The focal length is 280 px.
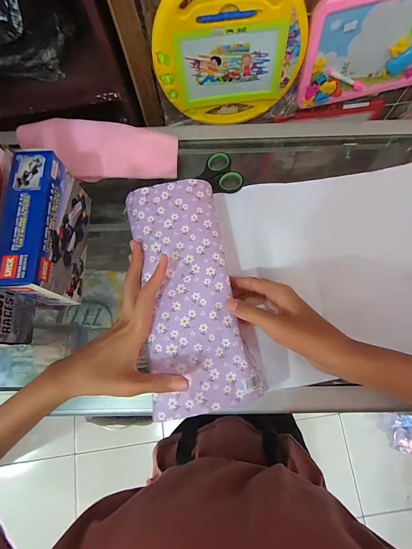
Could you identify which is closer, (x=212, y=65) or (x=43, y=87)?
(x=212, y=65)

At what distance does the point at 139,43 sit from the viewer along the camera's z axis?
1.727 feet

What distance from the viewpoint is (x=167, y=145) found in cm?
38.2

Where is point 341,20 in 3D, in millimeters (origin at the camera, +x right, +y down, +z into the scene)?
(239, -447, 499)

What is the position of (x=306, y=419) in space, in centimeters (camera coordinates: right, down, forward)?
(44.6, 64.2, 120.0)

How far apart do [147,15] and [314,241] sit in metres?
0.475

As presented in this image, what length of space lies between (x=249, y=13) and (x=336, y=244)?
0.416m

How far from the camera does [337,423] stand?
46.85 inches

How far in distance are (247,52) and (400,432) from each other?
56.62 inches

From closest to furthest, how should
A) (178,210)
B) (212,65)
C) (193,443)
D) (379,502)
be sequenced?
(178,210) < (193,443) < (212,65) < (379,502)

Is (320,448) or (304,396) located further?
(320,448)

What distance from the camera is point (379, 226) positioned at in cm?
37.3

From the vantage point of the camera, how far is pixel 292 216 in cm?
37.4

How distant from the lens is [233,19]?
477 millimetres

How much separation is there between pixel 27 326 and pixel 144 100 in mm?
544

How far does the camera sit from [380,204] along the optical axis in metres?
0.375

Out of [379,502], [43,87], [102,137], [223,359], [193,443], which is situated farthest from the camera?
[379,502]

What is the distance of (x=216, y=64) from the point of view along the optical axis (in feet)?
1.784

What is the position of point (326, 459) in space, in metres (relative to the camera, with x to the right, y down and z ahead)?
(0.518, 0.794, 1.160)

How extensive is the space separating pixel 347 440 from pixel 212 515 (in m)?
1.227

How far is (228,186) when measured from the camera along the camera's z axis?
0.382m

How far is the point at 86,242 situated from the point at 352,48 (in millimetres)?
622

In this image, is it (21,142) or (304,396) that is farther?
(21,142)
